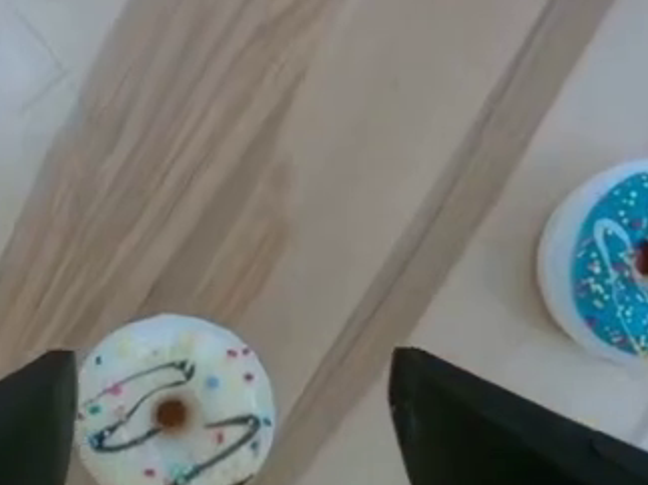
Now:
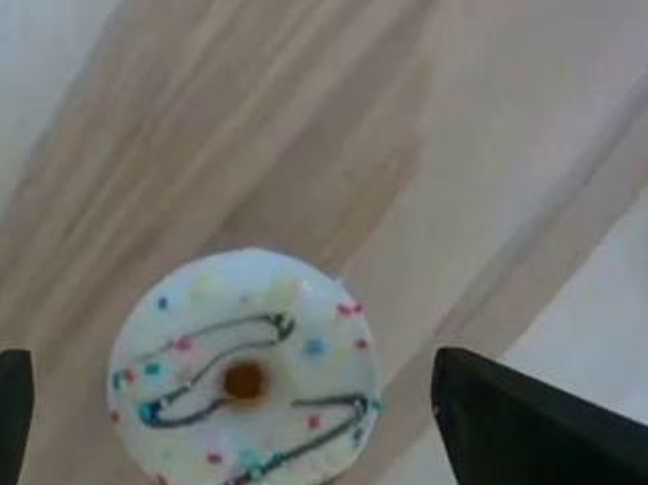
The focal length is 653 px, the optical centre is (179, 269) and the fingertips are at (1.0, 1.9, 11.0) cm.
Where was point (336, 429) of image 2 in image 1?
[237, 443]
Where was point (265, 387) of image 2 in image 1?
[187, 416]
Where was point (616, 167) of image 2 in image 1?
[449, 218]
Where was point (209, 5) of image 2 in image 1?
[118, 136]
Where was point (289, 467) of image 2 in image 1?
[206, 475]
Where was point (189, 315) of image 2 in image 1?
[117, 368]
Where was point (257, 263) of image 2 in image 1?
[165, 325]
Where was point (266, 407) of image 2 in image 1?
[188, 431]
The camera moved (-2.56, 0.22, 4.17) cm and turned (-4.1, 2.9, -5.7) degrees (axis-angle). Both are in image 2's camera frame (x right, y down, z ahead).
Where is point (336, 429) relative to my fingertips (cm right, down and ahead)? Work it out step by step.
In image 1: (237, 443)
Lens distortion: small
With the camera's turn undone = (237, 443) rotated by (4.1, -2.9, 5.7) degrees = (188, 397)
Disparity in x = 188 - 336 = -148 px
Pixels from centre = 188 - 179 = 9 px
Depth = (focal length * move right - pixels from centre * move ahead) / disparity = (653 * (-2.56) - 9 * 4.17) / (-148) = (-1671.68 - 37.53) / (-148) = -1709.21 / (-148) = 11.5 cm
Right of the camera = (x - centre x) * depth / focal length = (336 - 179) * 11.5 / 653 = 2.8 cm
Down from the camera = (y - centre y) * depth / focal length = (429 - 269) * 11.5 / 653 = 2.8 cm
From the fingertips = (right, down, depth) - fingertips = (2.8, 2.8, 11.5) - (1.0, 1.9, 11.0) = (1.8, 0.9, 0.5) cm
Between the fingers? maybe
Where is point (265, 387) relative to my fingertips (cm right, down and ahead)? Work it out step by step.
In image 1: (187, 416)
Lens distortion: small
With the camera's turn undone = (187, 416) rotated by (4.1, -2.9, 5.7) degrees = (142, 366)
Disparity in x = 142 - 265 = -123 px
Pixels from centre = 142 - 179 = -37 px
Depth = (focal length * move right - pixels from centre * move ahead) / disparity = (653 * (-2.56) - (-37) * 4.17) / (-123) = (-1671.68 - (-154.29)) / (-123) = -1517.39 / (-123) = 12.3 cm
Right of the camera = (x - centre x) * depth / focal length = (265 - 179) * 12.3 / 653 = 1.6 cm
Down from the camera = (y - centre y) * depth / focal length = (387 - 269) * 12.3 / 653 = 2.2 cm
From the fingertips = (right, down, depth) - fingertips = (1.6, 2.2, 12.3) - (1.0, 1.9, 11.0) = (0.6, 0.3, 1.3) cm
Between the fingers? maybe
